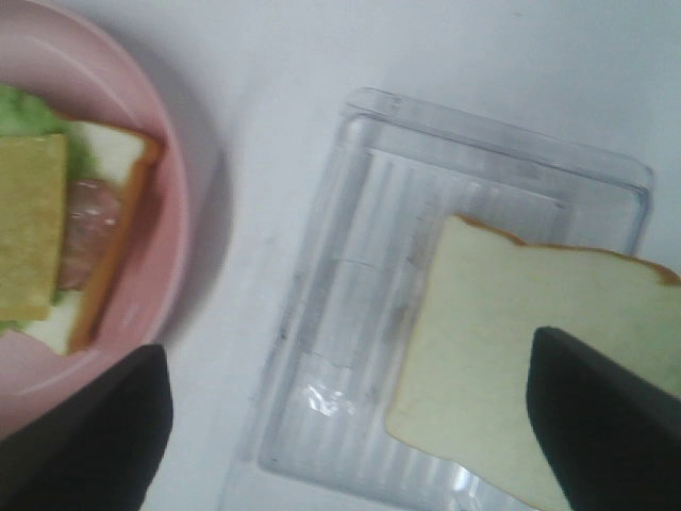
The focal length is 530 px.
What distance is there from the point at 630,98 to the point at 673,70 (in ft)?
0.08

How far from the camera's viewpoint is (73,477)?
0.08 m

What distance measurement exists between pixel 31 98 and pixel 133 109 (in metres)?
0.04

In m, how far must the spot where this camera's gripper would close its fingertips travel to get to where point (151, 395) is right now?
0.04

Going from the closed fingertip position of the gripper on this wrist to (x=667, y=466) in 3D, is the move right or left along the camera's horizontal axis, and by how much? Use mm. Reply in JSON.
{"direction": "right", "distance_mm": 43}

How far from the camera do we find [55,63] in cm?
25.4

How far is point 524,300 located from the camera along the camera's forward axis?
0.22 meters

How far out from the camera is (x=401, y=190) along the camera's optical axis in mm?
265

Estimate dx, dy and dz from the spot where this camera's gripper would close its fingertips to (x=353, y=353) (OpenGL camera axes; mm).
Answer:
(7, -27, -145)

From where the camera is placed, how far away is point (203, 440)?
270mm

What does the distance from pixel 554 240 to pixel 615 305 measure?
0.220ft

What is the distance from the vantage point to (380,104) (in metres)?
0.26

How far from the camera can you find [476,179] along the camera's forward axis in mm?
262

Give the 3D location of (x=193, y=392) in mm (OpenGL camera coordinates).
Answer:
(-74, -78, -269)

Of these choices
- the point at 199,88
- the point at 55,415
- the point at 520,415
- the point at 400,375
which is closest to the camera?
the point at 55,415

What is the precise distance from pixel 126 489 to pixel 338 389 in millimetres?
176

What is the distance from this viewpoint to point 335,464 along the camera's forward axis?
26.9cm

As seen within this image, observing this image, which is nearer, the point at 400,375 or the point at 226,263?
the point at 400,375

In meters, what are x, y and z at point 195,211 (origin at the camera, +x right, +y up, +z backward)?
(-0.072, 0.013, -0.266)

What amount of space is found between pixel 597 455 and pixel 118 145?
0.725ft

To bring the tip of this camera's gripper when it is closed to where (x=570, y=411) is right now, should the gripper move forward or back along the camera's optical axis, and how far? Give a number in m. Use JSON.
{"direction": "back", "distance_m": 0.028}

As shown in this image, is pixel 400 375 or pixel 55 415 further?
pixel 400 375

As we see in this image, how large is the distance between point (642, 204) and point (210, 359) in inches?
8.94

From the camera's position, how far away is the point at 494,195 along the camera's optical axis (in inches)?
10.31

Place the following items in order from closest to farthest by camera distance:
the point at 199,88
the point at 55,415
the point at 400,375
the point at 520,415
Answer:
the point at 55,415, the point at 520,415, the point at 400,375, the point at 199,88

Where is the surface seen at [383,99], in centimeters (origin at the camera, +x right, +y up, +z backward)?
(2.1, 6.7, -26.1)

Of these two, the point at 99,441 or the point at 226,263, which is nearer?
the point at 99,441
